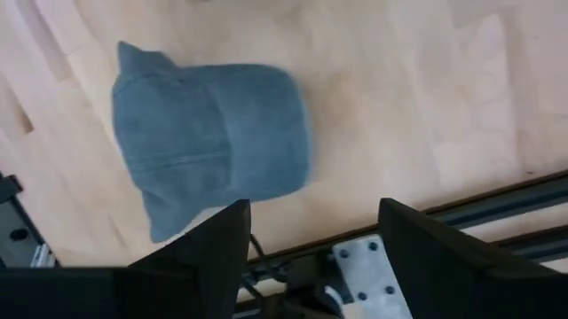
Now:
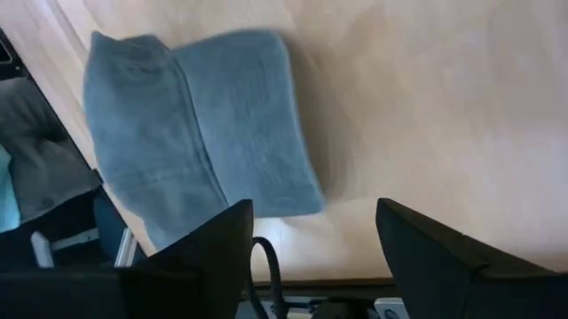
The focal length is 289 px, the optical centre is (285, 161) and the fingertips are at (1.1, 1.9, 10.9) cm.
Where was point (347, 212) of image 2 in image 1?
[313, 190]
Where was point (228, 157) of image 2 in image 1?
[250, 147]
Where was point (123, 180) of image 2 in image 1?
[151, 162]
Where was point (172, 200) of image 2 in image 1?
[192, 180]
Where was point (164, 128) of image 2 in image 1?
[198, 123]
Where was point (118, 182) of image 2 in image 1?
[144, 164]
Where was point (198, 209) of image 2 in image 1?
[214, 189]
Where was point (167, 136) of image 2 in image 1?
[198, 129]
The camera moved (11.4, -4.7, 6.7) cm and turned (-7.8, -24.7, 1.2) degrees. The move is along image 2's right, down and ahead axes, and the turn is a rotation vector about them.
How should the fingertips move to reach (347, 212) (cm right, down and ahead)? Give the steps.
Match in image 1: (313, 190)
Lens distortion: small
With the camera's turn undone = (313, 190) rotated by (7.8, 24.7, -1.2) degrees = (453, 149)
Disparity in x = 453 - 347 = 106 px
Pixels from centre = 453 - 285 = 168 px
Depth = (focal length · move right - pixels from centre · move ahead) / disparity = (289 · 11.4 - 168 · 6.7) / 106 = (3294.6 - 1125.6) / 106 = 2169 / 106 = 20.5 cm
Right of the camera = (x - centre x) · depth / focal length = (347 - 285) · 20.5 / 289 = 4.4 cm
Down from the camera = (y - centre y) · depth / focal length = (212 - 161) · 20.5 / 289 = 3.6 cm
From the fingertips = (right, down, depth) - fingertips = (4.4, 3.6, 20.5) - (1.1, 1.9, 10.9) = (3.3, 1.7, 9.6) cm
Would the fingertips close on that exact spot? no
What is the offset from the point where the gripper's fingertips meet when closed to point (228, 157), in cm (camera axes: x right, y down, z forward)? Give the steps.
Match in image 1: (250, 147)
Lens distortion: small
With the camera's turn undone = (250, 147) rotated by (7.8, 24.7, -1.2) degrees = (378, 104)
Disparity in x = 378 - 228 = 150 px
Pixels from centre = 378 - 285 = 93 px
Depth = (focal length · move right - pixels from centre · move ahead) / disparity = (289 · 11.4 - 93 · 6.7) / 150 = (3294.6 - 623.1) / 150 = 2671.5 / 150 = 17.8 cm
Right of the camera = (x - centre x) · depth / focal length = (228 - 285) · 17.8 / 289 = -3.5 cm
Down from the camera = (y - centre y) · depth / focal length = (157 - 161) · 17.8 / 289 = -0.2 cm
From the fingertips = (right, down, depth) - fingertips = (-3.5, -0.2, 17.8) - (1.1, 1.9, 10.9) = (-4.6, -2.1, 6.9) cm
Would the fingertips close on that exact spot? no
